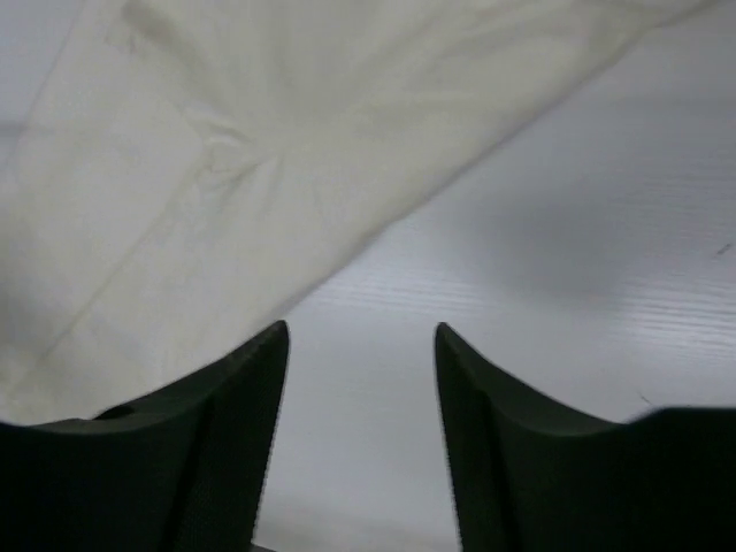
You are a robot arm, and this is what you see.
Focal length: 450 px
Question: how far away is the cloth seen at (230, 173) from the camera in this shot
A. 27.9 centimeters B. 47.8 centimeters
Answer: A

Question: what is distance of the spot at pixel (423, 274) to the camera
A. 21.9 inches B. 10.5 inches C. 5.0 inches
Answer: B

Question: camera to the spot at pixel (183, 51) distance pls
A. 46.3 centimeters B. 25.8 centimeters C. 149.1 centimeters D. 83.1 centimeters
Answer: B

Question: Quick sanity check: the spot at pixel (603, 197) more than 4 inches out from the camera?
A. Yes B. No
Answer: A

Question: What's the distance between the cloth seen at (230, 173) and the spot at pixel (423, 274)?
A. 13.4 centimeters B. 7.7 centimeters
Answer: A

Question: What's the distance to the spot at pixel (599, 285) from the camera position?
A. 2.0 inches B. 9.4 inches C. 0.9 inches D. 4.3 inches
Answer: B

